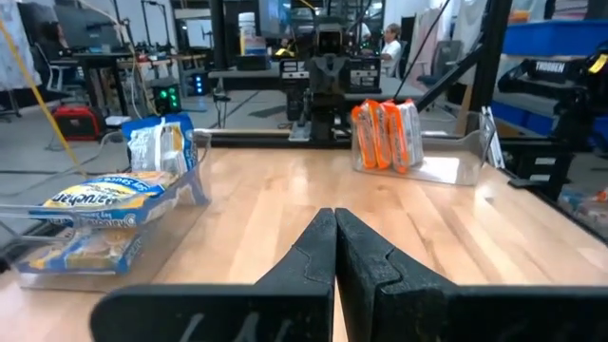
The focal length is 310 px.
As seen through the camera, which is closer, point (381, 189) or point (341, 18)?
point (381, 189)

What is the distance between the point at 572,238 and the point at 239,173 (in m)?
0.533

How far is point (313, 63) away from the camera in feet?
1.739

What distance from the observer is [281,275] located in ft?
0.204

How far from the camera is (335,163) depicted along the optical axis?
0.660 m

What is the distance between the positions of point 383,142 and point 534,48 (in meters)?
2.208

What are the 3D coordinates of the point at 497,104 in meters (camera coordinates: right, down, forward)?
(1.706, -0.617, 2.729)

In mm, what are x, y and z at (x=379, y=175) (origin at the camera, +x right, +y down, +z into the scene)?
(142, 3, 599)

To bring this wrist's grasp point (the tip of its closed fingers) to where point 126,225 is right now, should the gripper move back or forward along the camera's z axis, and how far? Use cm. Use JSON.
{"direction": "forward", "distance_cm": 20.6}

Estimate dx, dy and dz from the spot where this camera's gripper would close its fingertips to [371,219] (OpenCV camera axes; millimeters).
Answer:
(85, 48, 338)

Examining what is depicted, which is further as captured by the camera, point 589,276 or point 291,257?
point 589,276

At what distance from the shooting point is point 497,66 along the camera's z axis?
657 millimetres

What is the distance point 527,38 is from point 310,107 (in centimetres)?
224.3

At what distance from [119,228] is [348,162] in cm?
44.7

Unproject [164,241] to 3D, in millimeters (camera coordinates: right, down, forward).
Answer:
(-183, 88, 396)

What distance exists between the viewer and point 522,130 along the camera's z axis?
248.6cm

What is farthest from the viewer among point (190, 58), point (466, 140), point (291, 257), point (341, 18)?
point (190, 58)

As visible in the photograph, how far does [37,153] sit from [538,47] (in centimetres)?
463.8

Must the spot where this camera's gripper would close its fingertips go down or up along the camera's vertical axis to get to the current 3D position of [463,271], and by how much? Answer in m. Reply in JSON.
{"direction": "down", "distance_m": 0.090}

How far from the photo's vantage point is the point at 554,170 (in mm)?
733

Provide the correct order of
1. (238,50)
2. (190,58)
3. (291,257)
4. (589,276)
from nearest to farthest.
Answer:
(291,257) < (589,276) < (238,50) < (190,58)

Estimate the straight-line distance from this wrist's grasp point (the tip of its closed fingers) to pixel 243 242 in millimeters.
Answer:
307

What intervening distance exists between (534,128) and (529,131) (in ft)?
0.143

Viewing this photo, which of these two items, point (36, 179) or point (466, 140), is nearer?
point (466, 140)

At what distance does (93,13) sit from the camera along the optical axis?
12.116 feet

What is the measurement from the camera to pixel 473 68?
67.5 cm

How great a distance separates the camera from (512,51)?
2.289 metres
